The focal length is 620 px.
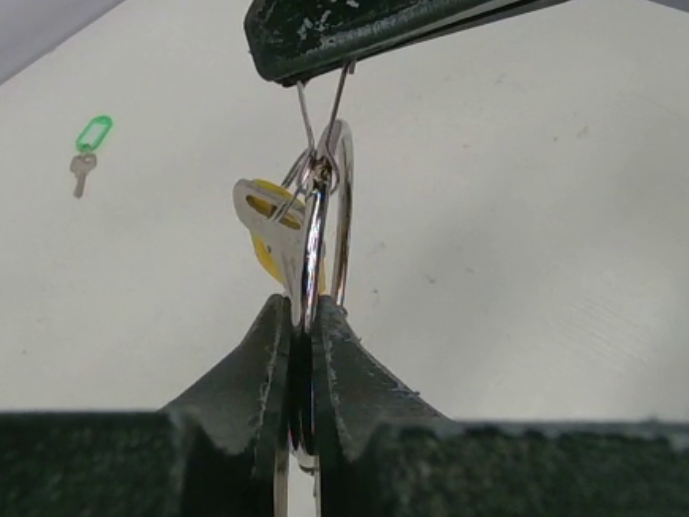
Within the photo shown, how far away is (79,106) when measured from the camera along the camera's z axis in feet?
2.023

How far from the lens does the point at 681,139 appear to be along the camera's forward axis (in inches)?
20.72

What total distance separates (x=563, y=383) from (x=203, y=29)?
51.6 cm

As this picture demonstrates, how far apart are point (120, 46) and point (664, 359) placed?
603 millimetres

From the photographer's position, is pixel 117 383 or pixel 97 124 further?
pixel 97 124

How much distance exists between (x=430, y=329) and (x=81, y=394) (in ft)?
0.841

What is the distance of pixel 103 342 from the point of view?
0.463 meters

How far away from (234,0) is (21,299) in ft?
1.352

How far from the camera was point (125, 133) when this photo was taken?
0.588 m

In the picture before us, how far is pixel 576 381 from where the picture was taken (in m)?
0.420

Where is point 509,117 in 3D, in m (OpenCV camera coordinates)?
(0.146, -0.125, 0.555)

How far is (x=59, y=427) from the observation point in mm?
34

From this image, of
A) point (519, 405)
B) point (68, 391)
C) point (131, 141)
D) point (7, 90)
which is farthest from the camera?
point (7, 90)

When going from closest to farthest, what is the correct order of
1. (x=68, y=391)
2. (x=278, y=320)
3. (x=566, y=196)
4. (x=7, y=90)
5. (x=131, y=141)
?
(x=278, y=320), (x=68, y=391), (x=566, y=196), (x=131, y=141), (x=7, y=90)

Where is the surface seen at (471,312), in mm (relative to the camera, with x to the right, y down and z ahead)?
(91, 38, 454)

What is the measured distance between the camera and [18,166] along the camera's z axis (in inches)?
22.69

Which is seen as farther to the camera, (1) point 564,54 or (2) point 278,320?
(1) point 564,54

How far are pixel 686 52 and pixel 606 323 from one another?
1.006ft

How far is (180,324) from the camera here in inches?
18.39

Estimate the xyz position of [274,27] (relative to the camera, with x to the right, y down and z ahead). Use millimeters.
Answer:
(-13, -43, 114)

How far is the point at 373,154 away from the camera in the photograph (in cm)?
54.5

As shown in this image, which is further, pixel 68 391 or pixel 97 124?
pixel 97 124

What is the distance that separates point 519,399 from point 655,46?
384mm
